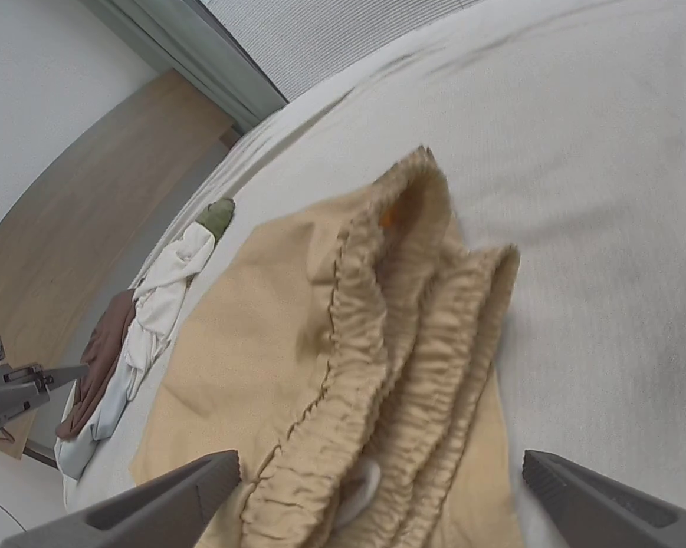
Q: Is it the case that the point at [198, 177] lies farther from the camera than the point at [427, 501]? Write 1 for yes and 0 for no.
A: 1
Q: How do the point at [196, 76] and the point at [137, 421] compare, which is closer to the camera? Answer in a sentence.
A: Comparing the point at [196, 76] with the point at [137, 421], the nearer to the camera is the point at [137, 421].
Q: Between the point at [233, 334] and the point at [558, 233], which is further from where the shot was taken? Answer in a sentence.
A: Of the two, the point at [558, 233] and the point at [233, 334], the farther is the point at [233, 334].
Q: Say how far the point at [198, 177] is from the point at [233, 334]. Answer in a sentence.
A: The actual distance between the point at [198, 177] and the point at [233, 334] is close to 1.212 m.
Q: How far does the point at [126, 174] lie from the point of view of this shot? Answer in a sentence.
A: By my estimate, the point at [126, 174] is 0.965 m from the camera.
